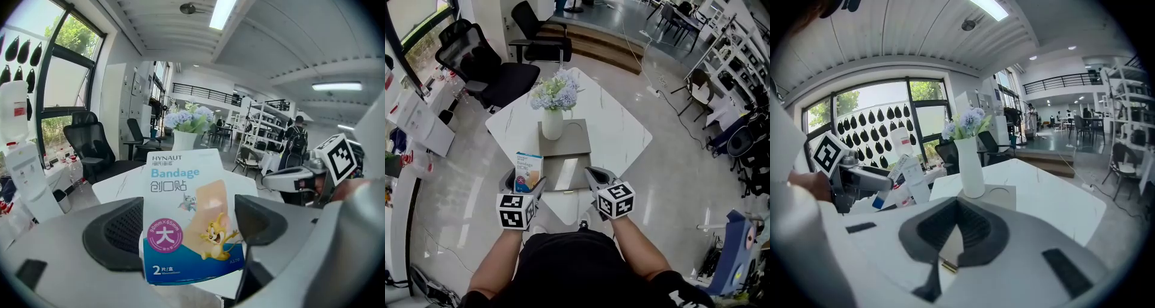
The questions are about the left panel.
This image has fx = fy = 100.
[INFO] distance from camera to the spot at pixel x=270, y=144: 3.21 meters.
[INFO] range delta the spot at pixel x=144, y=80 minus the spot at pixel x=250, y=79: -0.56 meters.
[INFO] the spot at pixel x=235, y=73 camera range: 2.24 meters.
